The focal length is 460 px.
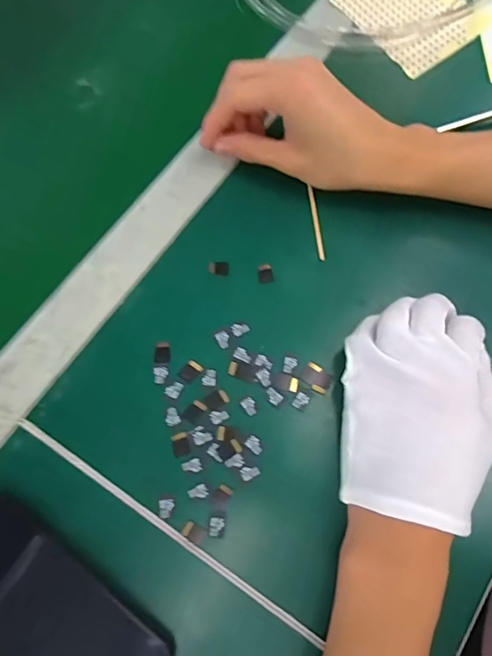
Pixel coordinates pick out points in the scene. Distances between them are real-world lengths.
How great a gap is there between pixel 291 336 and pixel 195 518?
0.437ft

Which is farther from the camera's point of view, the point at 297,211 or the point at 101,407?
the point at 297,211

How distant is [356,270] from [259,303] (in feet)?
0.254

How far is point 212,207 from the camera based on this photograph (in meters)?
0.350

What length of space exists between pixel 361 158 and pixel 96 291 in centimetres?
20.6

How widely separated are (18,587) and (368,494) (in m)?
0.207

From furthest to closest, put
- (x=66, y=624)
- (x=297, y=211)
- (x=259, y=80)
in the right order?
(x=297, y=211) → (x=259, y=80) → (x=66, y=624)

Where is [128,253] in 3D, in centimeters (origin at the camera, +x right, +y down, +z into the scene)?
(-8.3, -5.4, 34.1)

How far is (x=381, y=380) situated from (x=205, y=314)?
0.429 ft

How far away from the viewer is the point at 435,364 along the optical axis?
0.254 m

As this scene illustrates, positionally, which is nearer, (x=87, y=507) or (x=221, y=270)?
(x=87, y=507)

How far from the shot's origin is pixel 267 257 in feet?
1.110

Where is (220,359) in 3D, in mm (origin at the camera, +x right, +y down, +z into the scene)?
(-16, 22, 314)

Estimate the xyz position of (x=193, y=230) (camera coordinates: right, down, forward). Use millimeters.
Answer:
(-37, -72, 344)

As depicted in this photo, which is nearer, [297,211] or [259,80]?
[259,80]

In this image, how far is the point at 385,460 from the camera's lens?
250mm

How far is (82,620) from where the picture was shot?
0.267 meters

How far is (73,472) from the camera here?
0.969 ft

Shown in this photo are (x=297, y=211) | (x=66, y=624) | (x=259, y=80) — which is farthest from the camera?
(x=297, y=211)

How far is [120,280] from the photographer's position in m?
0.334

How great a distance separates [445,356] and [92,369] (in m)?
0.224

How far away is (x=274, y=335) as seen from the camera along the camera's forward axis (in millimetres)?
319

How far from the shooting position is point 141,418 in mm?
302
